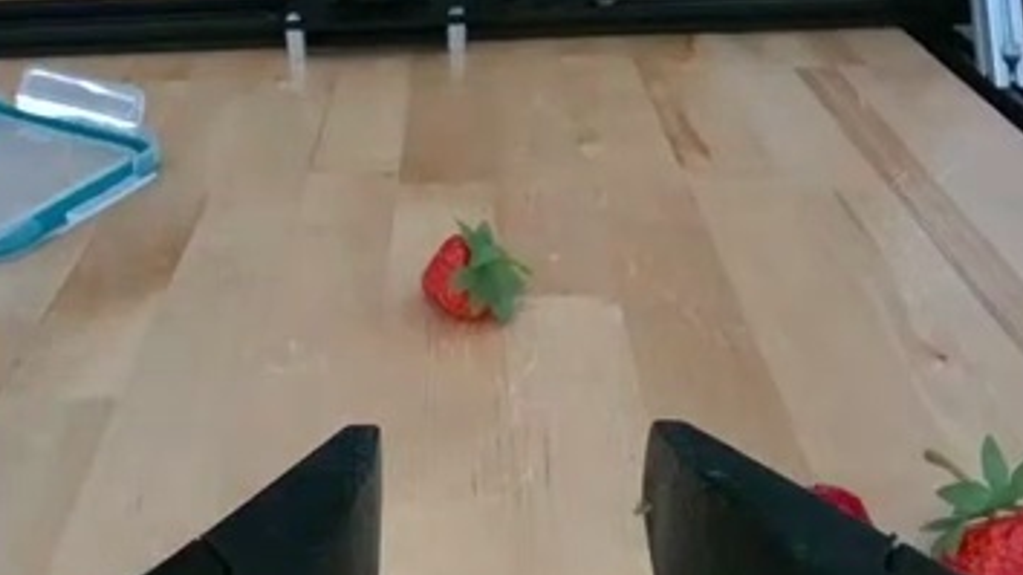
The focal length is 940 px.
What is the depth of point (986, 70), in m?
0.544
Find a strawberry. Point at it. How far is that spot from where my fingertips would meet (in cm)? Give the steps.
Where the fingertips would meet: at (517, 474), depth ≈ 11.0 cm
Strawberry: at (475, 275), depth ≈ 35.7 cm
Forward = object depth - fingertip depth = 35.7 - 11.0 = 24.7 cm
Right of the fingertips ≈ 0.7 cm
Down from the fingertips ≈ -3.2 cm
Total distance = √(forward² + right² + down²) = √(24.7² + 0.7² + (-3.2)²) = 24.9 cm
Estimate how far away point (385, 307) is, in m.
0.380
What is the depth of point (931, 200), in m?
0.435
